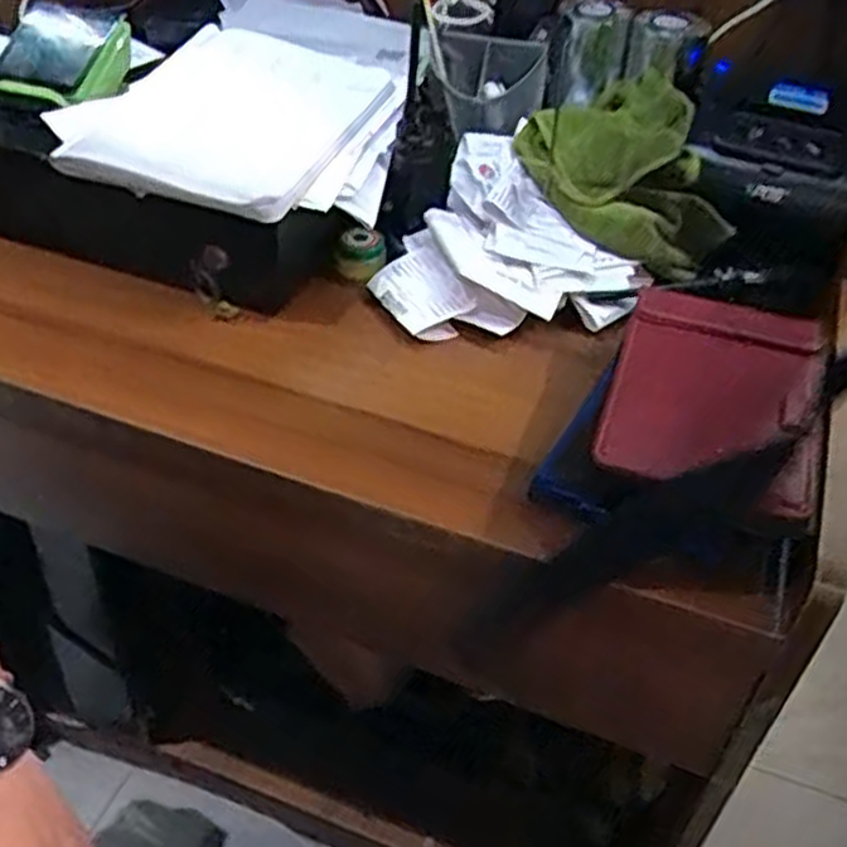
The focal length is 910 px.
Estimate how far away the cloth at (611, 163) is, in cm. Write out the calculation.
Edge pixels: (606, 86), (681, 282)
True span: about 17.2 cm
Apparent span = sqrt((681 - 606)^2 + (282 - 86)^2) = 210 px
Distance from the camera = focal length * true span / apparent span = 910 * 17.2 / 210 = 74.5 cm
